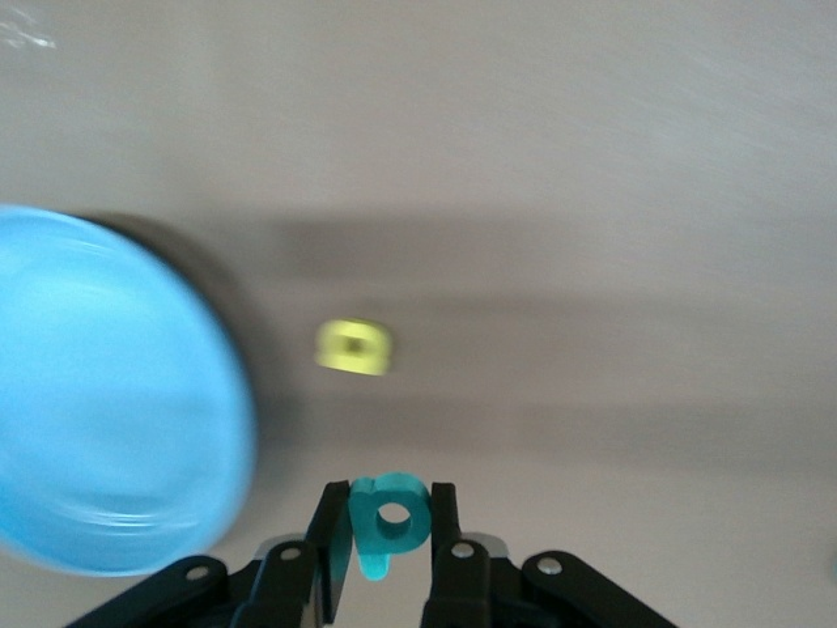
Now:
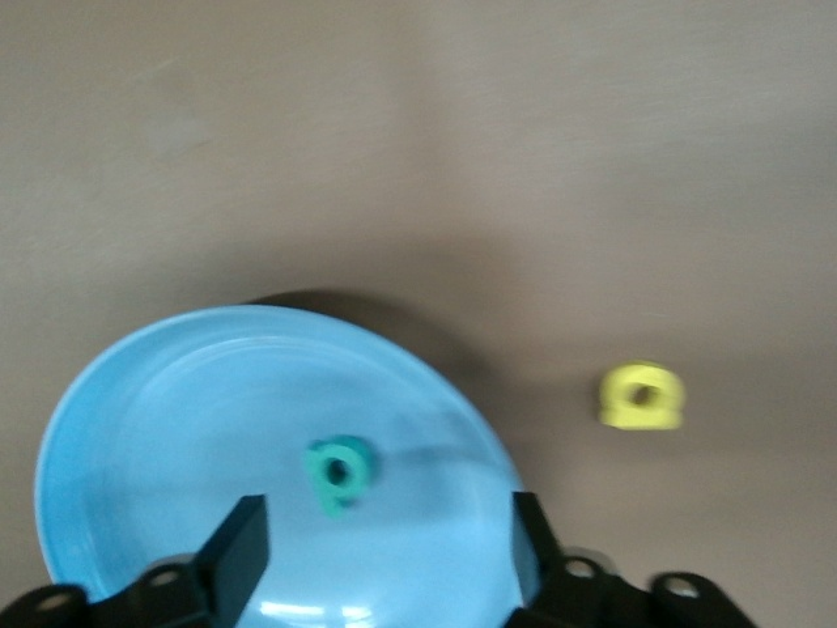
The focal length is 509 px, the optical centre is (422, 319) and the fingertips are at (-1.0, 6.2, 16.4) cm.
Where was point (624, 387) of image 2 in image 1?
[336, 337]
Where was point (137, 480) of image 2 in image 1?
out of view
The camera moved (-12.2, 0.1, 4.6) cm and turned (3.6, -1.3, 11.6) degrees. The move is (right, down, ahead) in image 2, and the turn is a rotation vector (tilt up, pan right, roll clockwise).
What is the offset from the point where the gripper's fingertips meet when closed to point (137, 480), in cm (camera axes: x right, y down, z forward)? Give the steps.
Same point in image 1: out of view, so can't triangulate
Depth ~ 21.4 cm
Right of the camera ~ -12.1 cm
Down from the camera ~ 6.9 cm
Offset = (right, down, depth) - fingertips = (-12.1, 6.9, 21.4) - (-1.0, 6.2, 16.4) = (-11.1, 0.7, 5.0) cm
Between the fingers? no
